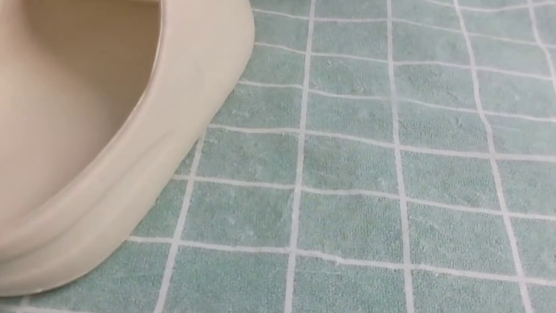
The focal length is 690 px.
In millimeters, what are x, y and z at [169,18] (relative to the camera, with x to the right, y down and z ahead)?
(-46, -59, 303)

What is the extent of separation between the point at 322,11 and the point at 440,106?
0.362 ft

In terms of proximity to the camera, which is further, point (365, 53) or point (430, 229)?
point (365, 53)

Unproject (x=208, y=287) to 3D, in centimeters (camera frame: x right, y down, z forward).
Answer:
(-2.7, 5.1, 26.9)

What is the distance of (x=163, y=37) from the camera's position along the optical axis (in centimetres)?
29.7

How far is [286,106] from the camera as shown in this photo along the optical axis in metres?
0.364

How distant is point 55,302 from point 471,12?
318 mm

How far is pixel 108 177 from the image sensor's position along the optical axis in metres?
0.266

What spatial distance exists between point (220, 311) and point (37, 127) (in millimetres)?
119

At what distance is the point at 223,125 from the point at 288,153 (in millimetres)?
38

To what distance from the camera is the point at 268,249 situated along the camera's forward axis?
0.287 meters

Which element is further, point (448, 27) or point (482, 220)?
point (448, 27)

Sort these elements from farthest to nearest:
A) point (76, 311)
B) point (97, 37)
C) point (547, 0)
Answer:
point (547, 0), point (97, 37), point (76, 311)

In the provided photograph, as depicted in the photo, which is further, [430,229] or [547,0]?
[547,0]

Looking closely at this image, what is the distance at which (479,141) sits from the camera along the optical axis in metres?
0.351

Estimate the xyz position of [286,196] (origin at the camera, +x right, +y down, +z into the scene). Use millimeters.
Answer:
(4, 18, 312)

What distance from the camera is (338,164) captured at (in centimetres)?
33.1

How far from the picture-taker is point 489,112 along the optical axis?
370mm

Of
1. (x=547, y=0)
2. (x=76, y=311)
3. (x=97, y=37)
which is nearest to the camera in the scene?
(x=76, y=311)

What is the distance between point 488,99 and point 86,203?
0.226m

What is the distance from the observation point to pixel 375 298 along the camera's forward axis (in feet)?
0.886

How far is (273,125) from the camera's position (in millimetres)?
351

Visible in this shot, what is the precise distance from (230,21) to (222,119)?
0.051 metres
